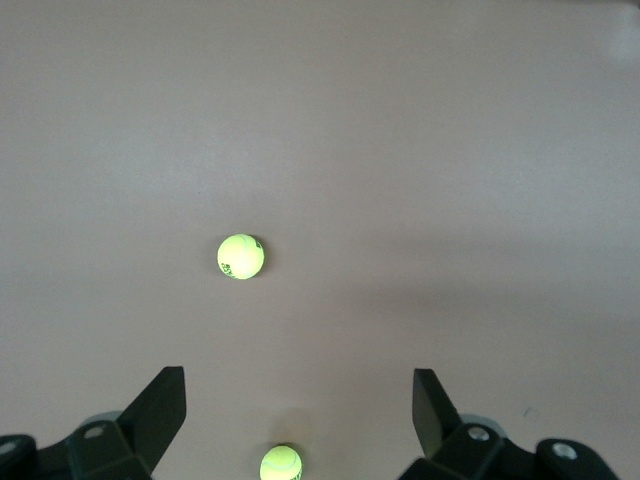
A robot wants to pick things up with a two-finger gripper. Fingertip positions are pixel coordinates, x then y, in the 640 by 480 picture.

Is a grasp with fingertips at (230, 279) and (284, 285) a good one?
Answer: No

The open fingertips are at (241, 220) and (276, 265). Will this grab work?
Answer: No

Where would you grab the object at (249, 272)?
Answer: [[225, 232], [260, 277]]

